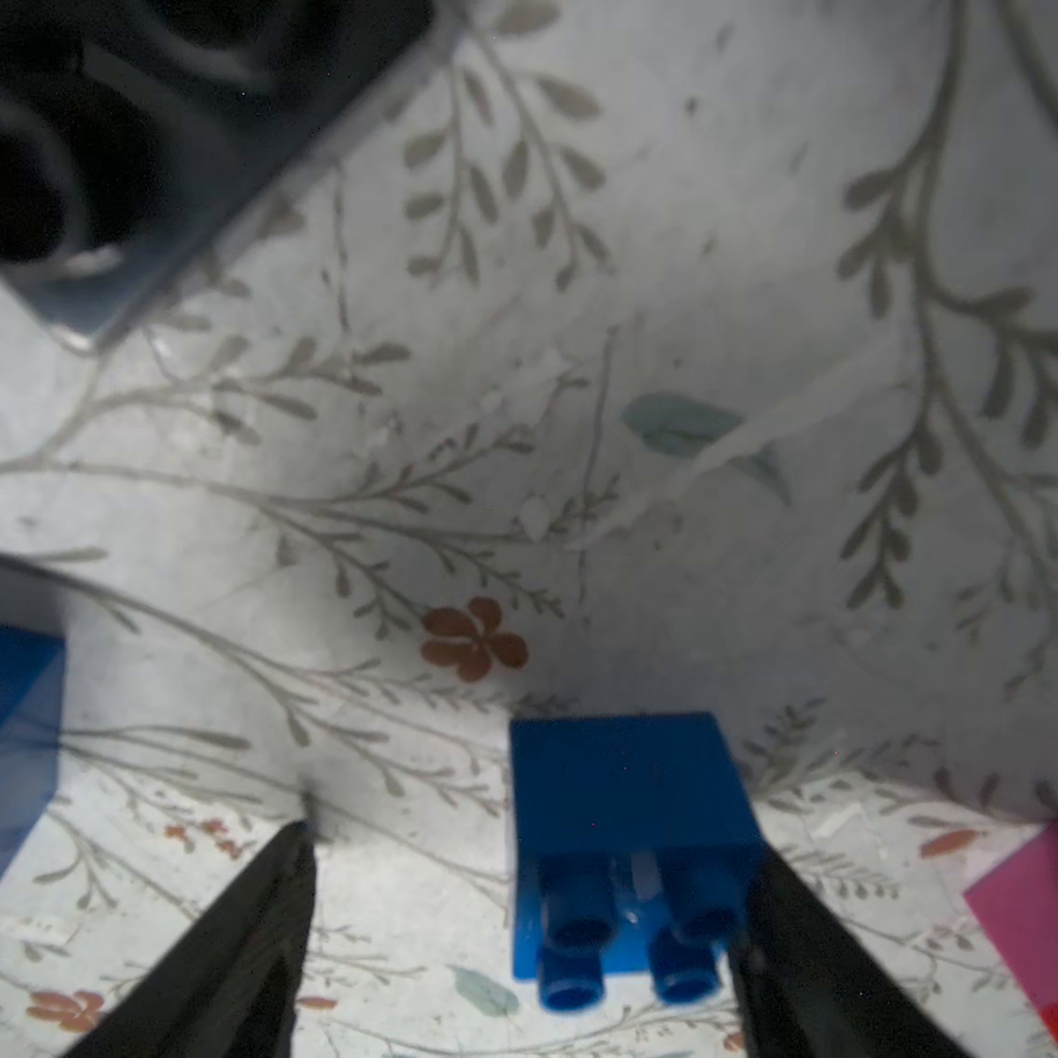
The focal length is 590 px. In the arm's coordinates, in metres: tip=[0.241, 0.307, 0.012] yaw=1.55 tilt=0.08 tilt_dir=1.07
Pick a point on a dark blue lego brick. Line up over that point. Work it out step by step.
Dark blue lego brick: at (629, 796)
Spot straight below the gripper: (530, 855)
Offset right in the image ≈ 0.013 m
Offset up in the image ≈ 0.023 m
Image right, in the arm's axes = (cos(yaw), sin(yaw)) = (cos(1.55), sin(1.55)) = (0.021, 1.000)
Image up, in the arm's axes = (-sin(yaw), cos(yaw)) = (-1.000, 0.021)
Move = offset right × image right + offset up × image up = 0.013 × (0.021, 1.000) + 0.023 × (-1.000, 0.021) = (-0.023, 0.013) m
Goal = tip + move = (0.241, 0.307) + (-0.023, 0.013) = (0.218, 0.320) m
Distance to move = √((-0.023)² + 0.013²) = 0.026 m
Lined up already (within 0.02 m)? 0.026 ≥ 0.02, so no
